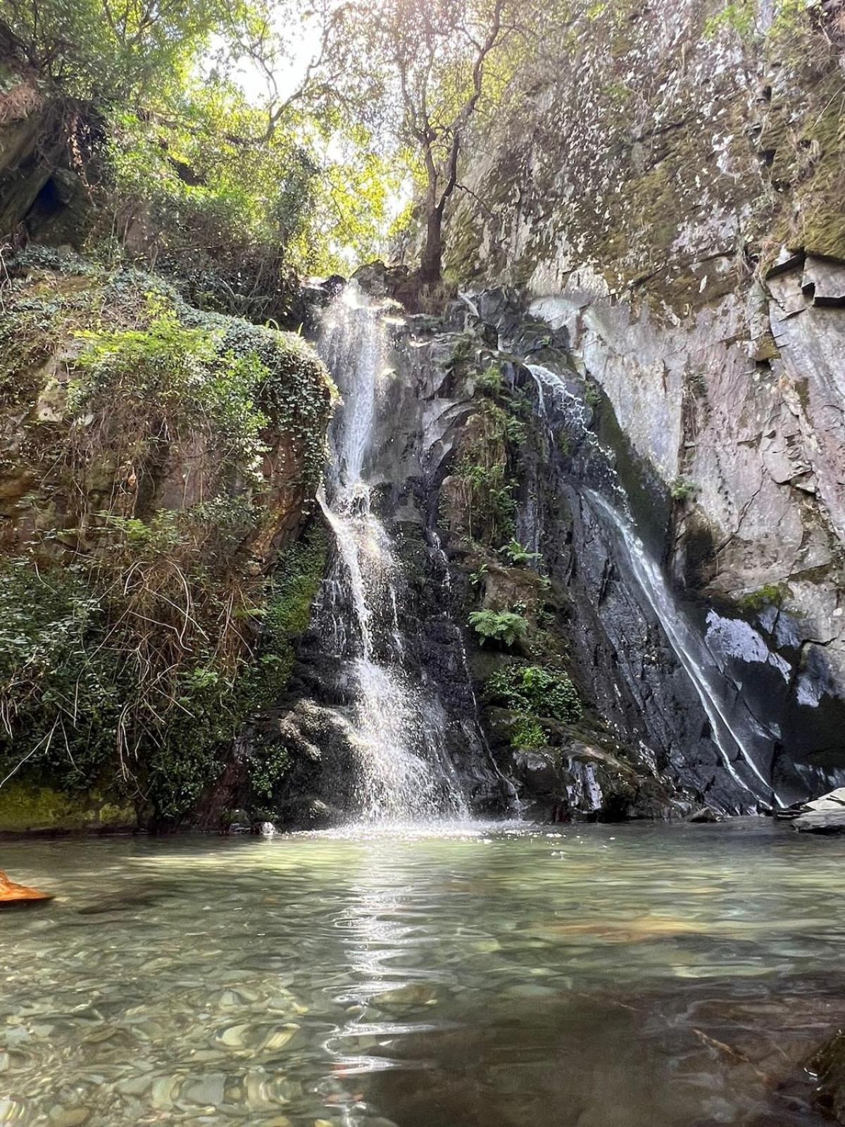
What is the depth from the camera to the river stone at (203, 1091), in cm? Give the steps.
Opposite edges: (181, 1090), (224, 1090)
Real size parallel to the image plane ≈ 10.6 cm
Apparent size = 224 − 181 = 43 px
Focal length ≈ 710 px
Distance = focal length × real size / apparent size = 710 × 10.6 / 43 = 175.0 cm
